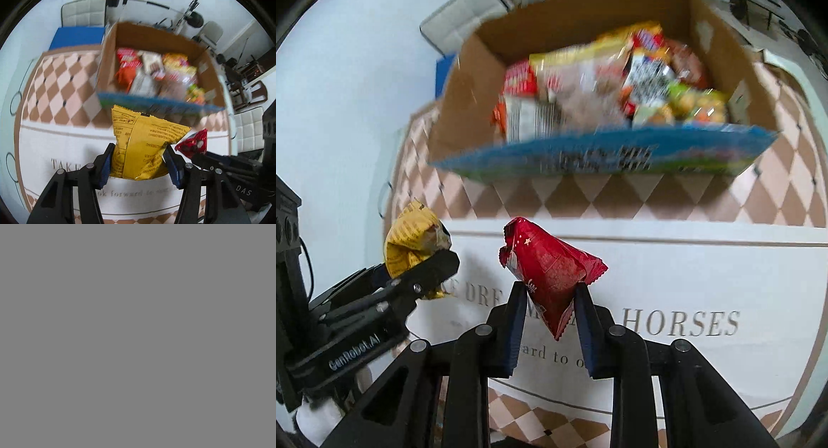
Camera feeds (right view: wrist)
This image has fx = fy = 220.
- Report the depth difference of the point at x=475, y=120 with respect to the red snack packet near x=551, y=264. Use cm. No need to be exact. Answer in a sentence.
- In this image, the point at x=475, y=120 is behind the red snack packet near x=551, y=264 by roughly 17 cm.
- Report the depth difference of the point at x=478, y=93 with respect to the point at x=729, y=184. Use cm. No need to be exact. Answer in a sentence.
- In this image, the point at x=478, y=93 is behind the point at x=729, y=184 by roughly 10 cm.
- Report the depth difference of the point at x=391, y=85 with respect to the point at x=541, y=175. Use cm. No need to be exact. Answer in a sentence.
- In this image, the point at x=391, y=85 is behind the point at x=541, y=175 by roughly 27 cm.
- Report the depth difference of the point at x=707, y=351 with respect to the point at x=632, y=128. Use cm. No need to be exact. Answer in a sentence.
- In this image, the point at x=707, y=351 is behind the point at x=632, y=128 by roughly 2 cm.
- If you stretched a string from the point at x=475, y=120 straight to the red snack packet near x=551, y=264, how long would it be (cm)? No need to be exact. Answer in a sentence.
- Measured in 3D, the distance from the point at x=475, y=120 to the red snack packet near x=551, y=264 is 27 cm.
